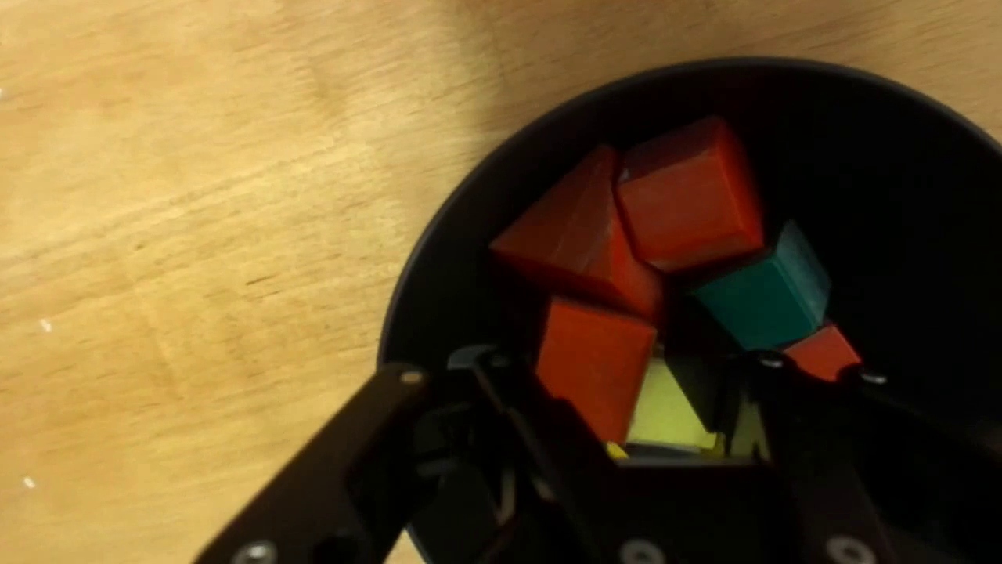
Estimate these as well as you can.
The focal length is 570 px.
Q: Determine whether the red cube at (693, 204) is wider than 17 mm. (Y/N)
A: Y
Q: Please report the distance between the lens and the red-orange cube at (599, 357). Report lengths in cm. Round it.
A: about 15 cm
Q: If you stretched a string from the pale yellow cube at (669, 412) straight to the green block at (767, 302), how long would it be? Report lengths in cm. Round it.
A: about 4 cm
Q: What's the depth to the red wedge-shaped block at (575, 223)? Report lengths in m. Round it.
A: about 0.15 m
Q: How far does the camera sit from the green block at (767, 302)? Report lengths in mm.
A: about 150 mm
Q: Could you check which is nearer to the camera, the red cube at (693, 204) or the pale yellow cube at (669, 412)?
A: the red cube
